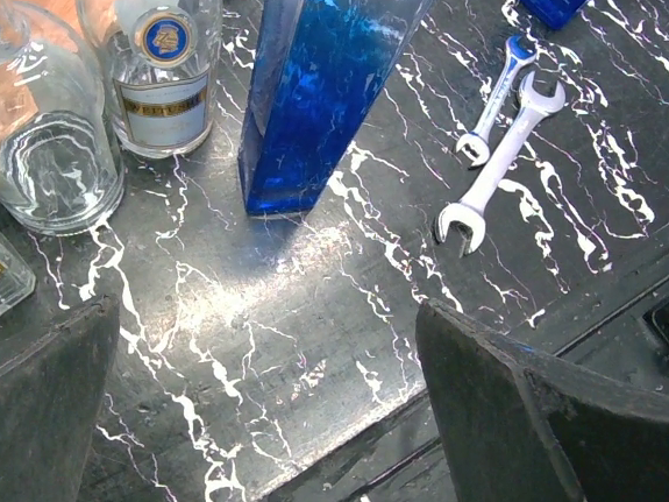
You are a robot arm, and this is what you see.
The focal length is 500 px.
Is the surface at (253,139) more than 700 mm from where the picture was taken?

No.

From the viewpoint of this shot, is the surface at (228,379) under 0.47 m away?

Yes.

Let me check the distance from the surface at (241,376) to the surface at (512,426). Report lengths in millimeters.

That's roughly 294 mm.

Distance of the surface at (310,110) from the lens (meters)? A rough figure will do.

0.28 m from the camera.

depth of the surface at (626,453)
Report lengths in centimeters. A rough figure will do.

7 cm.

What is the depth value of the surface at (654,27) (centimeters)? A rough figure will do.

60 cm or so.

